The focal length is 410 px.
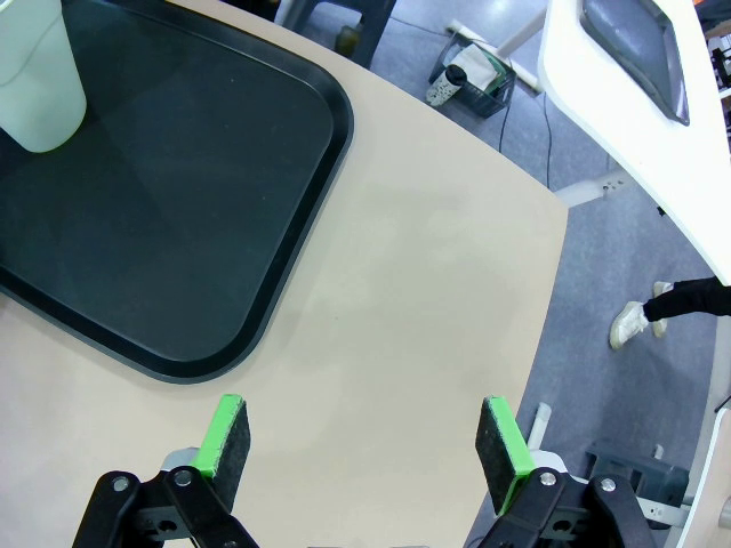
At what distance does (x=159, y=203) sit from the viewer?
26.3 cm

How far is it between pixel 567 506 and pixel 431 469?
0.832ft

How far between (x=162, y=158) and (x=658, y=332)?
7.166ft

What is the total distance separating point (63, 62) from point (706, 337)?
2.96 meters

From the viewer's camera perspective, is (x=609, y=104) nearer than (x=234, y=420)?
No

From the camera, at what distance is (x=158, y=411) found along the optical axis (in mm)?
251

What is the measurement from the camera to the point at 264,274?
28.4 cm

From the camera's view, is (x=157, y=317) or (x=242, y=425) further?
(x=157, y=317)

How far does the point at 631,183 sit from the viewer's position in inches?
24.89

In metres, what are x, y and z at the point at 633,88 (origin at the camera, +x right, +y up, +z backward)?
(0.423, 0.310, -0.504)

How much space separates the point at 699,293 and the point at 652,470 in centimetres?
73.3

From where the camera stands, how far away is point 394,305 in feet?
1.05

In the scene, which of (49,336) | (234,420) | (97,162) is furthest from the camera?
(97,162)

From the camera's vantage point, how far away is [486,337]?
0.35 meters

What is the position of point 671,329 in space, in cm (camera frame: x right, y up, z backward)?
(162.9, -24.4, -177.3)

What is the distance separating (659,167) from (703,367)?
2.27m

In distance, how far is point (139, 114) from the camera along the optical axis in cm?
26.3

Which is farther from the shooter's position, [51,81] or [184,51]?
[184,51]

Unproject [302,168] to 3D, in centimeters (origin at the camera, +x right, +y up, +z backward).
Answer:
(-4.9, 8.8, -30.2)

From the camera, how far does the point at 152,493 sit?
0.09 meters

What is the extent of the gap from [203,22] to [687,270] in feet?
8.54

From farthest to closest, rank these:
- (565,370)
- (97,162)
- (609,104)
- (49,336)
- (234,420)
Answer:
1. (565,370)
2. (609,104)
3. (97,162)
4. (49,336)
5. (234,420)

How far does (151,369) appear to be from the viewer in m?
0.24
